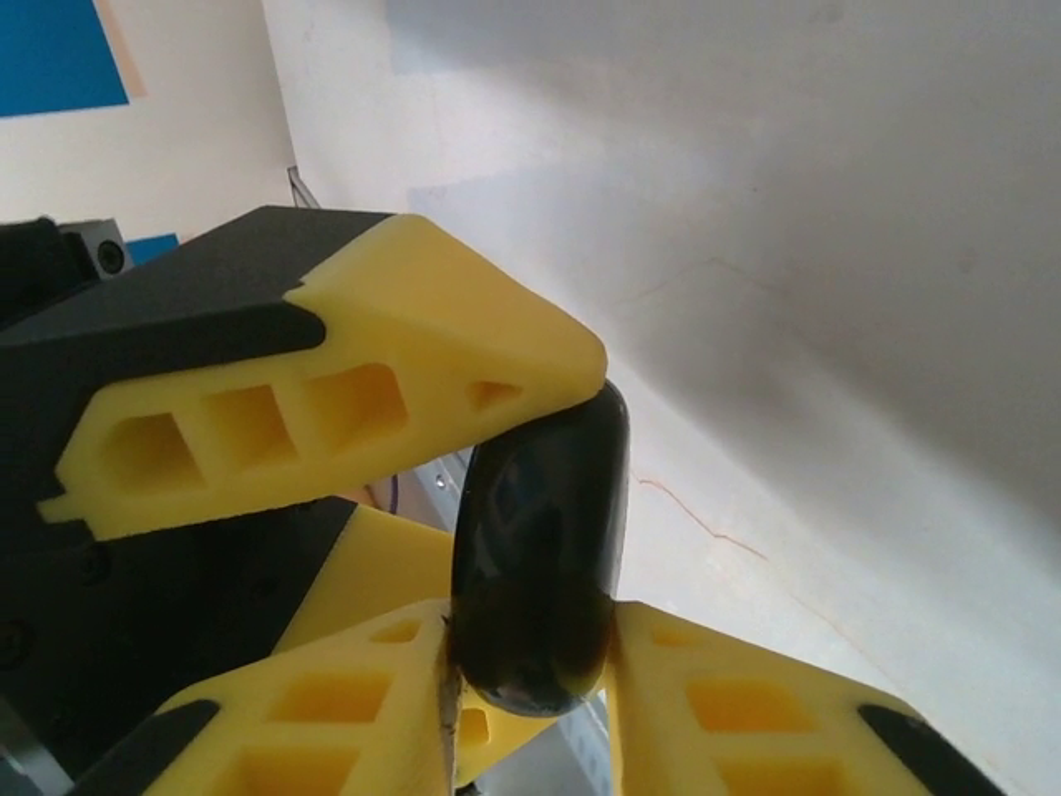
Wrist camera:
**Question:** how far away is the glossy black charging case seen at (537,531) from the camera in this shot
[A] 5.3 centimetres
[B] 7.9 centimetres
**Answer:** B

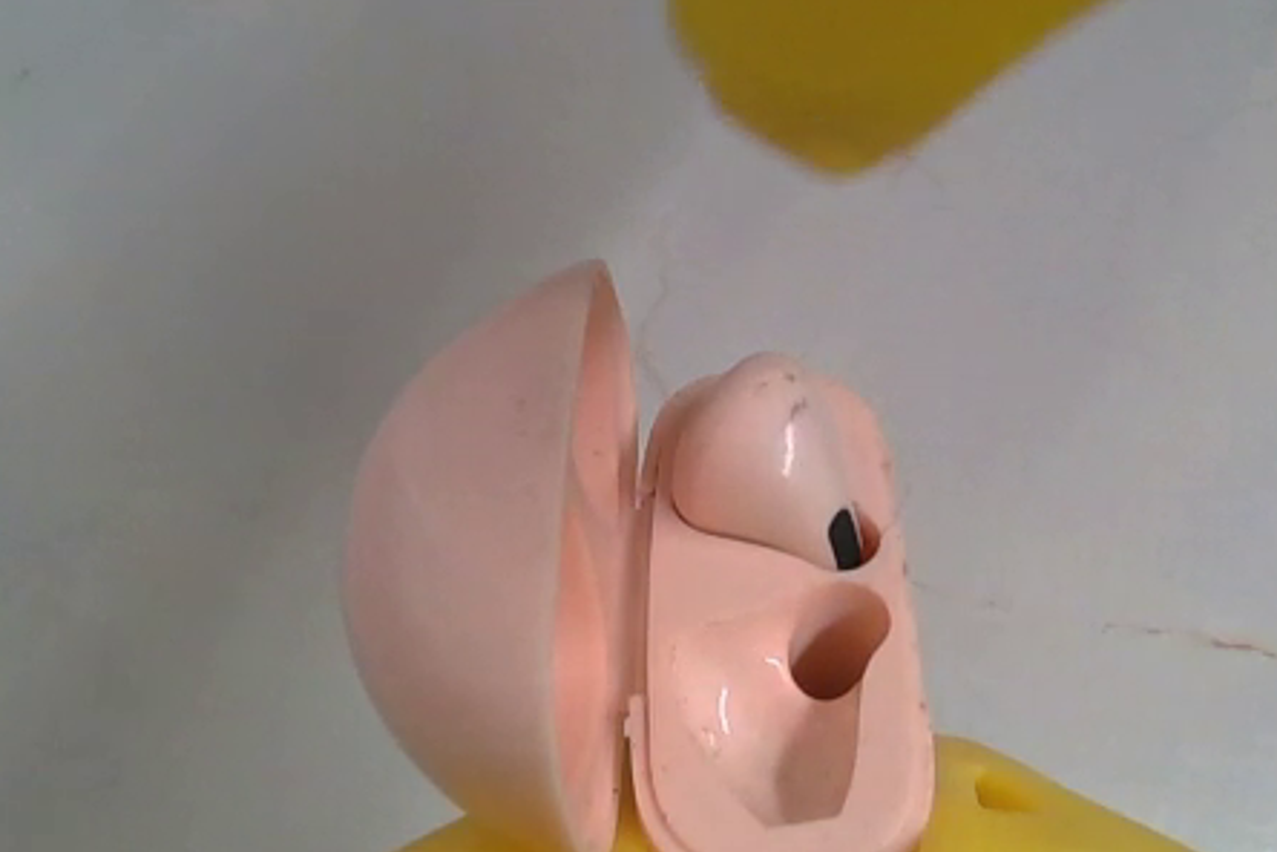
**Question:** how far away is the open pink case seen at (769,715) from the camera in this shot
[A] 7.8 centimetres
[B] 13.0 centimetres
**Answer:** A

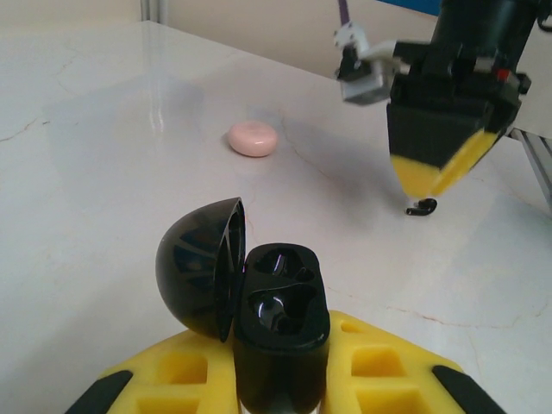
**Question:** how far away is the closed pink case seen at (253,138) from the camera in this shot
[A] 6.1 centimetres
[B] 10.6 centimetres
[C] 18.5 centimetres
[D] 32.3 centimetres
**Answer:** D

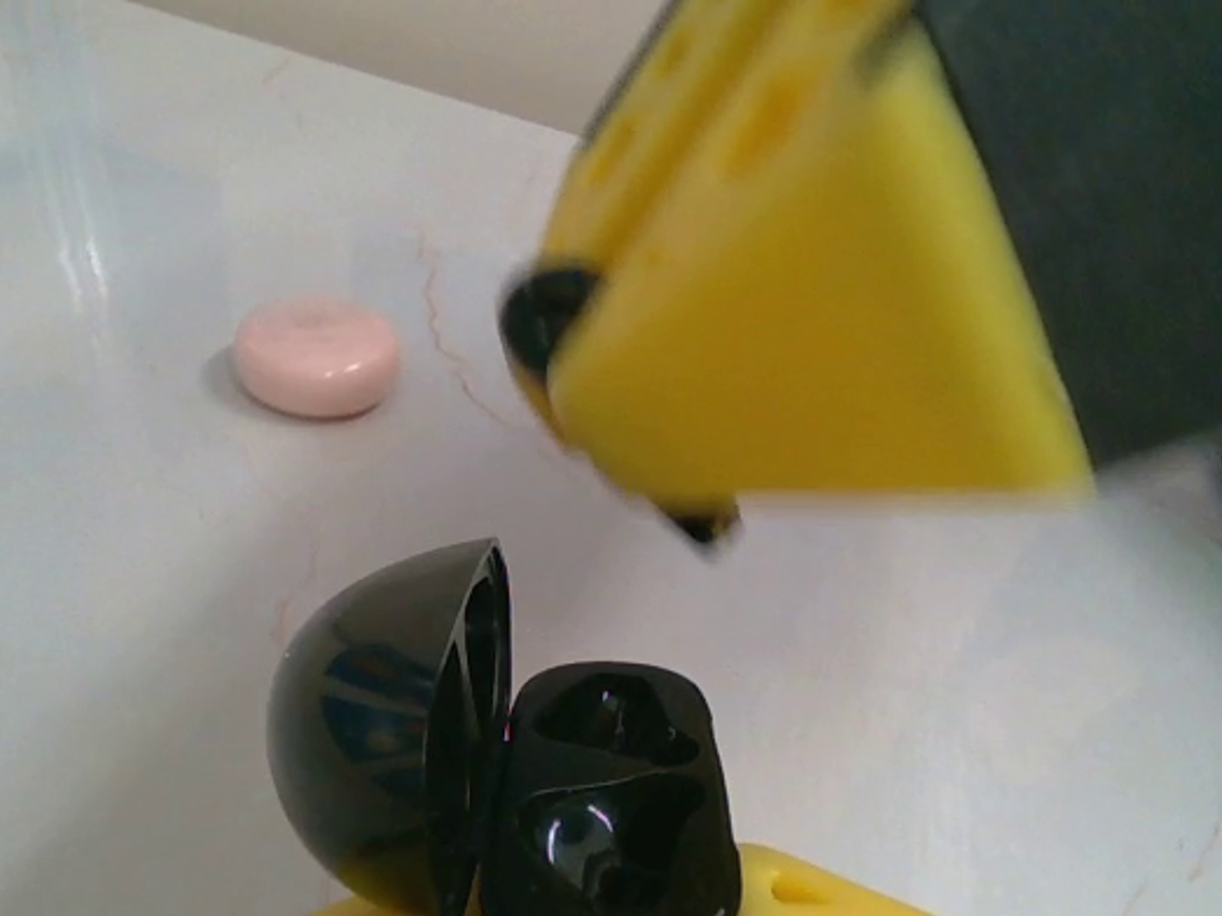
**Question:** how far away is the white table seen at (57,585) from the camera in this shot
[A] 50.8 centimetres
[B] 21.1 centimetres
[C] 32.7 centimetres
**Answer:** B

